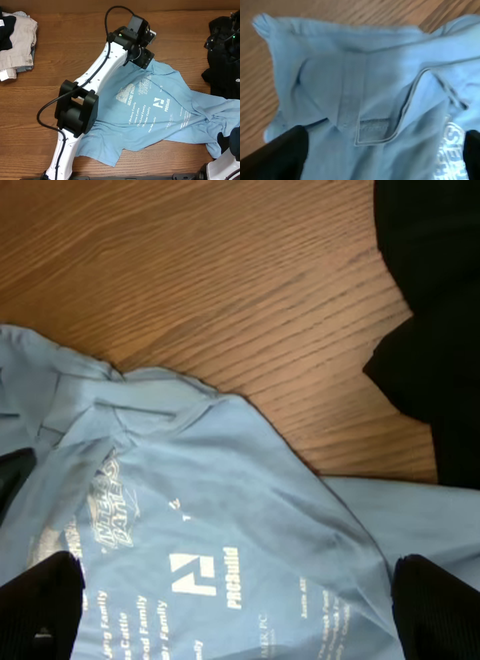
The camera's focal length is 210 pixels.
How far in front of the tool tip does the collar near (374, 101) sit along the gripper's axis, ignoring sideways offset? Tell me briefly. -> Close to 6.2 centimeters.
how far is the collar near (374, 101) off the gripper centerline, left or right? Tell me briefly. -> Probably 1.0 centimeters left.
